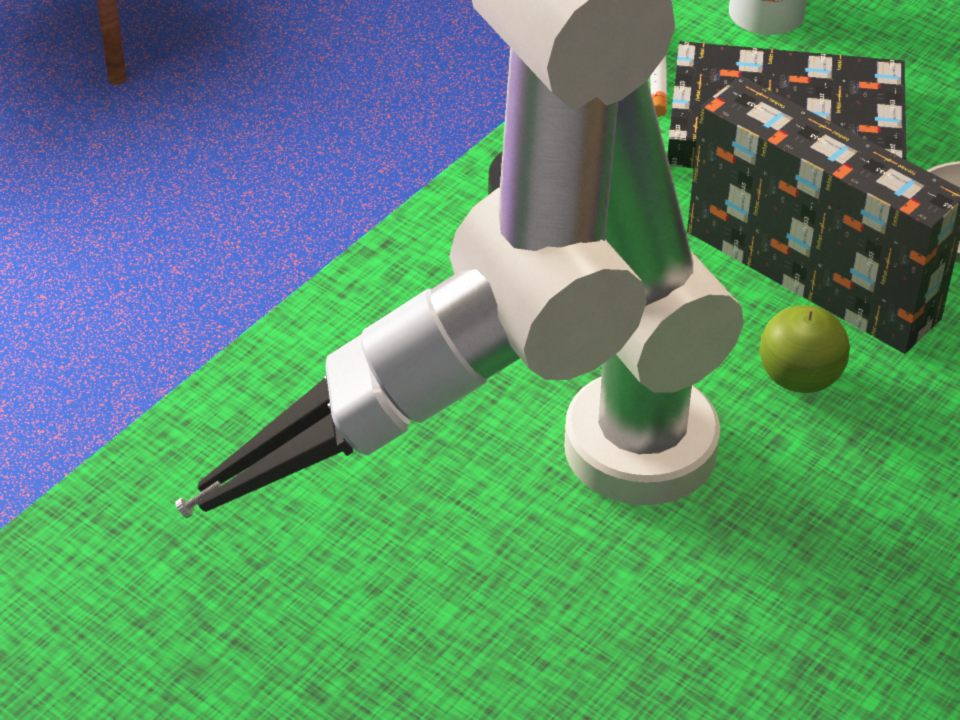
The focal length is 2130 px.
**Question:** Where along the depth axis is the bolt at pixel (187, 506), counting from the camera in cm?
**Answer:** Around 149 centimetres.

**Question:** Which one is closer up, the surface at (641, 90) or the box at pixel (824, 213)?
**Answer:** The surface at (641, 90).

**Question:** Quick one: depth of the surface at (724, 44) in cm?
**Answer:** Around 210 centimetres.

**Question:** What's the depth to the surface at (836, 63) in cm?
**Answer:** Around 203 centimetres.

**Question:** What's the distance from my viewpoint to the surface at (415, 331) in cm?
**Answer:** Around 141 centimetres.

